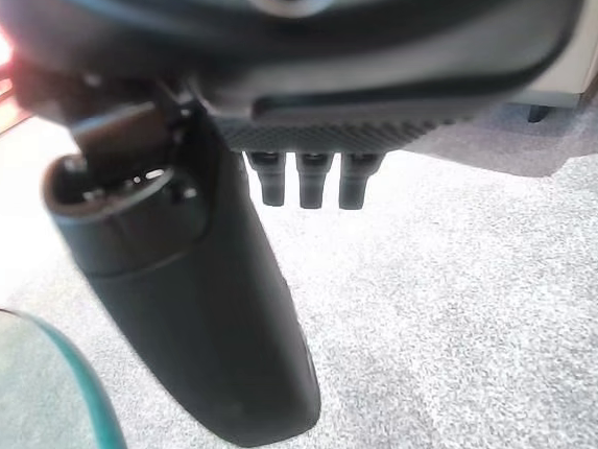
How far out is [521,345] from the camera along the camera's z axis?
1.240ft

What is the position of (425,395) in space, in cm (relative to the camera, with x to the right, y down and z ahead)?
(14.9, 20.2, 37.4)

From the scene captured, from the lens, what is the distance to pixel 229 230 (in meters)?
0.062

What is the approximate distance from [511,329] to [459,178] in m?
0.299

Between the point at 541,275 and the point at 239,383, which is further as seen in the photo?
the point at 541,275

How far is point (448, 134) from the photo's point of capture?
0.693 meters

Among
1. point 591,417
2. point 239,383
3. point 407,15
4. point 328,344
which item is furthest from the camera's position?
point 328,344

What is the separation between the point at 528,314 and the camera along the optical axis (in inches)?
15.68

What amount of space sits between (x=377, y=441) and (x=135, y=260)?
1.322 feet

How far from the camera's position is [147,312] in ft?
0.206

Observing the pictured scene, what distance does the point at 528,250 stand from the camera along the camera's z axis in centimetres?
45.8

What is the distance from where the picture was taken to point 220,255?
6.2cm

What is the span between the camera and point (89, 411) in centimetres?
12.7

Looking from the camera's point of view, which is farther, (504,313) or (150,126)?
(504,313)

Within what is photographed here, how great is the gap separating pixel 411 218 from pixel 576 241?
221mm

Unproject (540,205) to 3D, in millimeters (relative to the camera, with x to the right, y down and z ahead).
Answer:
(376, -30, 504)

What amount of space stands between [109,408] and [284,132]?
5.75 inches

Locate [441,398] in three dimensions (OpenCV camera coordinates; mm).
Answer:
(165, 201, 367)

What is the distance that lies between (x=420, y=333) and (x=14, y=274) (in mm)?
1103

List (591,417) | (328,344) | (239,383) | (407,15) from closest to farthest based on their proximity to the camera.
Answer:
(407,15) → (239,383) → (591,417) → (328,344)

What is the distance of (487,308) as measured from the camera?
42.0 cm

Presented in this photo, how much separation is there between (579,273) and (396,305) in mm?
231

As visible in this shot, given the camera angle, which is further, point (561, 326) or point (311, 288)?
point (311, 288)
